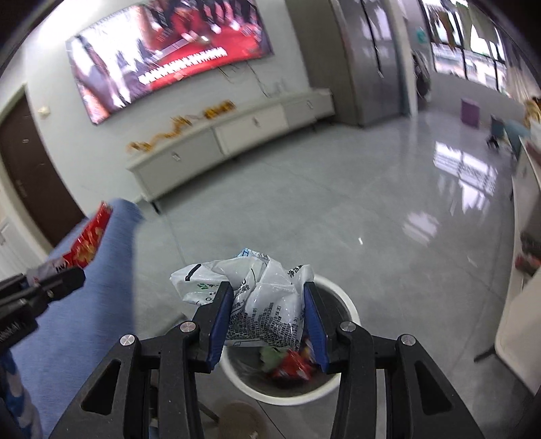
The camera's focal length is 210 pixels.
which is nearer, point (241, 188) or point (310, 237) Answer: point (310, 237)
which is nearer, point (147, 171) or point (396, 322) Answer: point (396, 322)
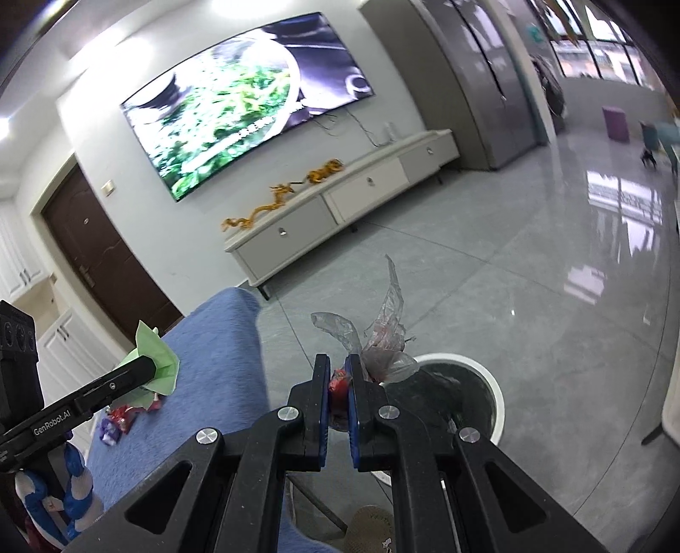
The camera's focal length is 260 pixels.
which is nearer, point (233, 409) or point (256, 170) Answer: point (233, 409)
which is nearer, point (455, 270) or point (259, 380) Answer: point (259, 380)
